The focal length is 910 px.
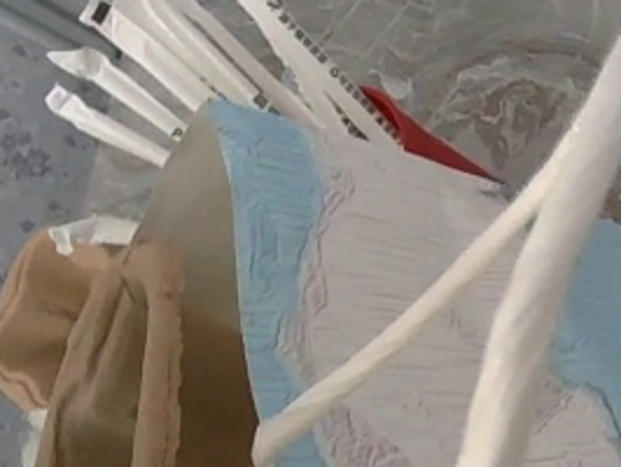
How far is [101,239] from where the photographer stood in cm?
40.6

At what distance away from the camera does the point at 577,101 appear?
46.4 centimetres

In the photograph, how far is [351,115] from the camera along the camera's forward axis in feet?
1.347

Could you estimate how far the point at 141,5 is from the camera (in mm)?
407

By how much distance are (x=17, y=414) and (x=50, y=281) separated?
11.59 inches

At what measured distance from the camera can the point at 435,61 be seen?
55.0 centimetres

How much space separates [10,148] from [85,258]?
33.9 cm

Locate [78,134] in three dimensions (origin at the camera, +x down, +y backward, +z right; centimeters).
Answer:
(-8.8, -87.2, -21.0)

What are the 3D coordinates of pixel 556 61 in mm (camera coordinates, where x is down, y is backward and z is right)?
(-90, -484, 130)

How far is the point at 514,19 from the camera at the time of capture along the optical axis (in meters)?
0.515

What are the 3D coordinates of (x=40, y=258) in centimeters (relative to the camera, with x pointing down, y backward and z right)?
(1.6, -55.8, -15.8)

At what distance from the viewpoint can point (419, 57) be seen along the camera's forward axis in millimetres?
561

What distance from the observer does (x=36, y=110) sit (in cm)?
84.6

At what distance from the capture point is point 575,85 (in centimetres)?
46.9

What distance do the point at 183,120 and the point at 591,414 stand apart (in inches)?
11.66
